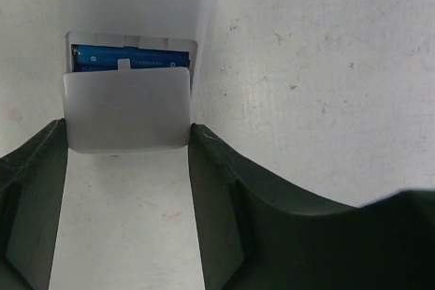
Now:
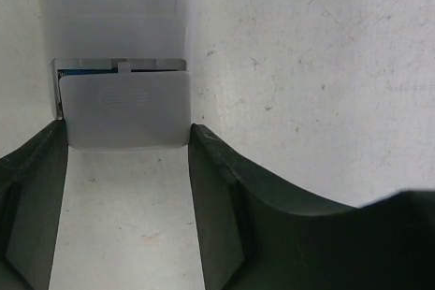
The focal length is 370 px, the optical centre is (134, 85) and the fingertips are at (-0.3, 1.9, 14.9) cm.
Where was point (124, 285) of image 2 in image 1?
[145, 265]
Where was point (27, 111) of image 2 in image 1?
[51, 84]
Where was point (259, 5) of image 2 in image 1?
out of view
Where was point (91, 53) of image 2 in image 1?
[105, 29]
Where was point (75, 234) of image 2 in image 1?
[97, 210]
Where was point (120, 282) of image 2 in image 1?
[140, 262]
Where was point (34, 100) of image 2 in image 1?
[57, 73]
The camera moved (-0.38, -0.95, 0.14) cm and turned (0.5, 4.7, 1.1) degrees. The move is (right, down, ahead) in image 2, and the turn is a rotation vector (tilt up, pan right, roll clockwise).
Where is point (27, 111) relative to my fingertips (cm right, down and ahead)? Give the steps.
Same point in image 1: (51, 84)
Lens distortion: small
With the camera's turn undone = (51, 84) rotated by (-0.5, -4.7, -1.1) degrees = (18, 89)
Parallax in y = 89 − 111 = -22 px
Pixels from centre = 89 − 85 = 4 px
Depth = (focal length × move down − pixels from centre × move ahead) / parallax = (370 × (-0.95) − 4 × 0.14) / (-22) = (-351.5 − 0.56) / (-22) = -352.06 / (-22) = 16.0 cm
Right of the camera = (x − centre x) × depth / focal length = (27 − 134) × 16.0 / 370 = -4.6 cm
Down from the camera = (y − centre y) × depth / focal length = (111 − 85) × 16.0 / 370 = 1.1 cm
Offset = (right, down, depth) − fingertips = (-4.6, 1.1, 16.0) − (-0.3, 1.9, 14.9) = (-4.3, -0.8, 1.1) cm
Between the fingers? maybe
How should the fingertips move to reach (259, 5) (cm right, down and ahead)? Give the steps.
Same point in image 1: out of view, so can't triangulate
Depth ≈ 14.1 cm
Right of the camera = (x − centre x) × depth / focal length = (259 − 134) × 14.1 / 370 = 4.8 cm
Down from the camera = (y − centre y) × depth / focal length = (5 − 85) × 14.1 / 370 = -3.0 cm
Offset = (right, down, depth) − fingertips = (4.8, -3.0, 14.1) − (-0.3, 1.9, 14.9) = (5.1, -4.9, -0.8) cm
Between the fingers? no
